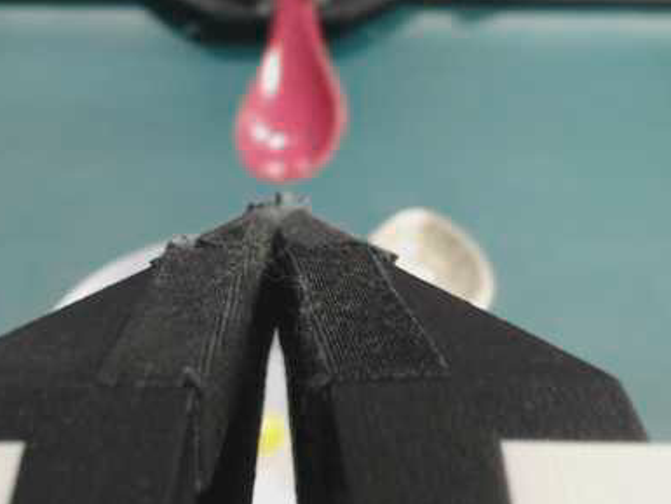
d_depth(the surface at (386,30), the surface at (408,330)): 67.1 centimeters
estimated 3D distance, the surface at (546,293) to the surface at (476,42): 25.1 centimeters
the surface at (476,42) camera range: 73.9 centimeters
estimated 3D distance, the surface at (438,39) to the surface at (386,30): 3.6 centimeters
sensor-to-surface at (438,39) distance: 73.8 centimeters
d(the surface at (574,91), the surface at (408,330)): 64.6 centimeters
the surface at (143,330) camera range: 7.4 centimeters
